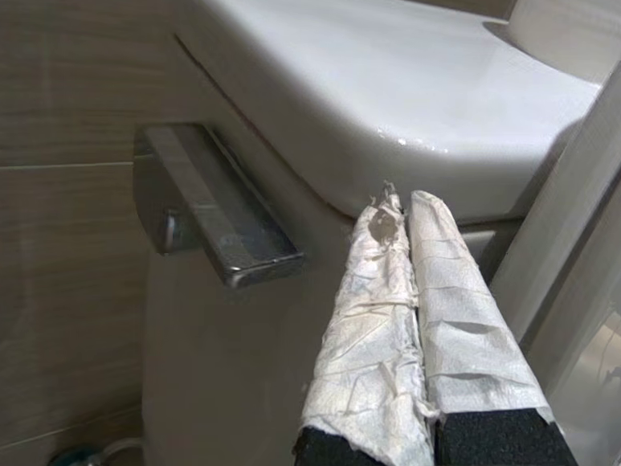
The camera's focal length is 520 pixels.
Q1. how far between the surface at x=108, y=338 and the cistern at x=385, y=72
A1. About 0.409 metres.

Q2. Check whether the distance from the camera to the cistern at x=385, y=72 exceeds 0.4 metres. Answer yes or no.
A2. No.

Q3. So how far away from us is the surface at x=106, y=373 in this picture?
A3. About 0.522 metres.

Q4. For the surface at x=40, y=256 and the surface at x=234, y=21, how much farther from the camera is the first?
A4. About 0.215 metres.

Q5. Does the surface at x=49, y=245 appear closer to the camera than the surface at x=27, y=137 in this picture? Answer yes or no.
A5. No.

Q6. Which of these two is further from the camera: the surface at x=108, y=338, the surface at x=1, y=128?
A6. The surface at x=108, y=338.

